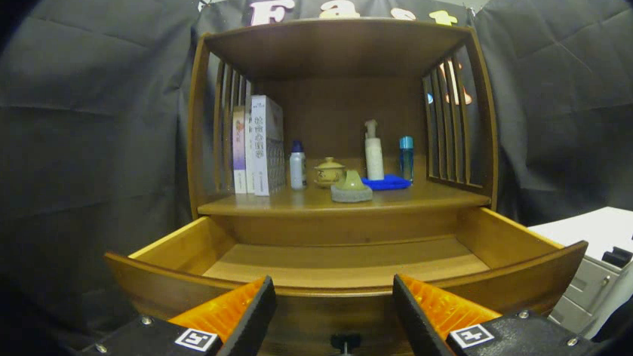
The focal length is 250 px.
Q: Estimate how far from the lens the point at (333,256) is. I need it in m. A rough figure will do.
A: 0.44 metres
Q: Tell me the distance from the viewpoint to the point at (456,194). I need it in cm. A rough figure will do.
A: 43 centimetres
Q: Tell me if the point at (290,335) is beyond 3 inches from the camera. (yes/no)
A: Yes
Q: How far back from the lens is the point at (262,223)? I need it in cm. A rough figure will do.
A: 48 centimetres
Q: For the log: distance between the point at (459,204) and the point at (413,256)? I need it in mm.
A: 136 millimetres
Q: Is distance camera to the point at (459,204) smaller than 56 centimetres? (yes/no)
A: Yes
